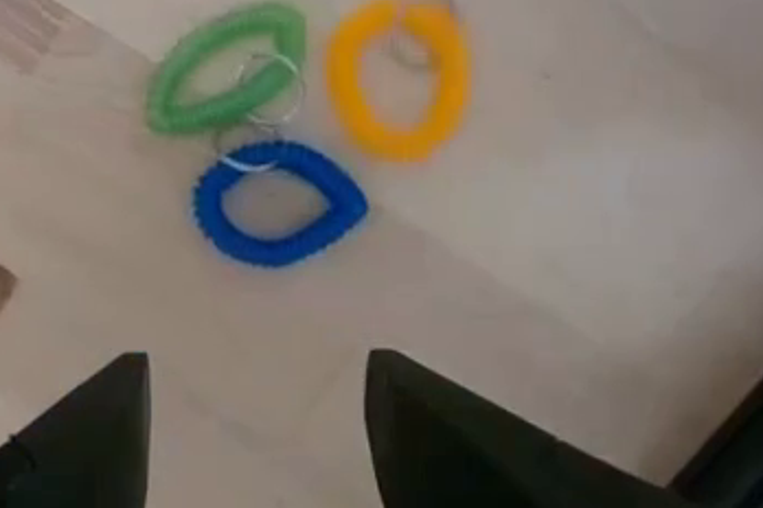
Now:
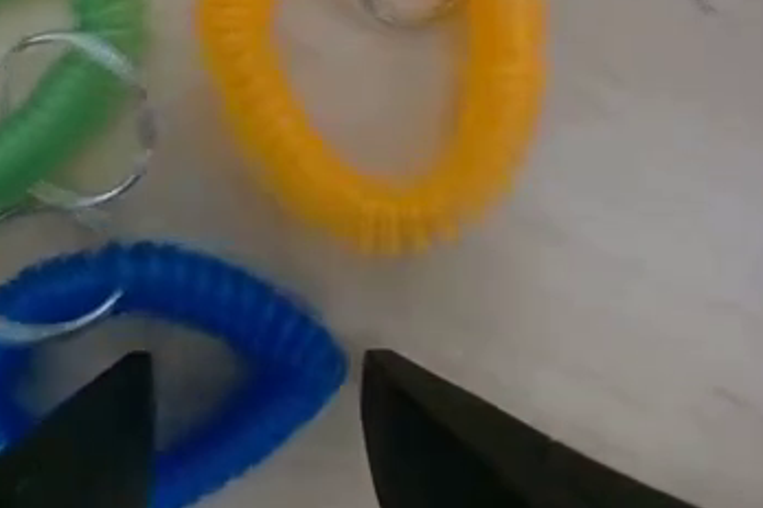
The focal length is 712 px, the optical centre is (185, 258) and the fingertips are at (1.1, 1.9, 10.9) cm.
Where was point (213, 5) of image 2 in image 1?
[334, 50]
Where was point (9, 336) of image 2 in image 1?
[236, 166]
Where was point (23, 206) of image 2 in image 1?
[244, 121]
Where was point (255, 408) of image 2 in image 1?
[327, 220]
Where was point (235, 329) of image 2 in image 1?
[324, 184]
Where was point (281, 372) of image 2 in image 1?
[341, 206]
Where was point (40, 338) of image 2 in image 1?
[246, 170]
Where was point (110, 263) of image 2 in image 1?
[277, 148]
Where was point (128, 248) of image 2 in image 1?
[286, 143]
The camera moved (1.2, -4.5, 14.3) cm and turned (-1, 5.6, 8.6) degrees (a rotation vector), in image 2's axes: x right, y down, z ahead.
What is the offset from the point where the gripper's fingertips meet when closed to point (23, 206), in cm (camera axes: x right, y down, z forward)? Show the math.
Match in image 1: (244, 121)
Lens distortion: small
With the camera's turn undone = (244, 121) rotated by (1, -5.6, -8.6) degrees = (153, 106)
Shift in x = 153 - 23 = 130 px
Pixels from centre = 153 - 185 = -32 px
Depth = (focal length · move right - pixels from centre · move ahead) / shift = (712 · 1.2 - (-32) · 14.3) / 130 = (854.4 - (-457.6)) / 130 = 1312 / 130 = 10.1 cm
Right of the camera = (x - centre x) · depth / focal length = (23 - 185) · 10.1 / 712 = -2.3 cm
Down from the camera = (y - centre y) · depth / focal length = (206 - 258) · 10.1 / 712 = -0.7 cm
Offset = (right, down, depth) - fingertips = (-2.3, -0.7, 10.1) - (1.1, 1.9, 10.9) = (-3.4, -2.6, -0.8) cm
Between the fingers? no
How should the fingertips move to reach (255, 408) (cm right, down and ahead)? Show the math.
Match in image 1: (327, 220)
Lens distortion: small
With the camera's turn undone = (327, 220) rotated by (1, -5.6, -8.6) degrees = (248, 193)
Shift in y = 193 - 408 = -215 px
Pixels from centre = 193 - 258 = -65 px
Depth = (focal length · move down - pixels from centre · move ahead) / shift = (712 · (-4.5) - (-65) · 14.3) / (-215) = (-3204 - (-929.5)) / (-215) = -2274.5 / (-215) = 10.6 cm
Right of the camera = (x - centre x) · depth / focal length = (255 - 185) · 10.6 / 712 = 1.0 cm
Down from the camera = (y - centre y) · depth / focal length = (408 - 258) · 10.6 / 712 = 2.2 cm
Offset = (right, down, depth) - fingertips = (1.0, 2.2, 10.6) - (1.1, 1.9, 10.9) = (-0.1, 0.3, -0.3) cm
Between the fingers? yes
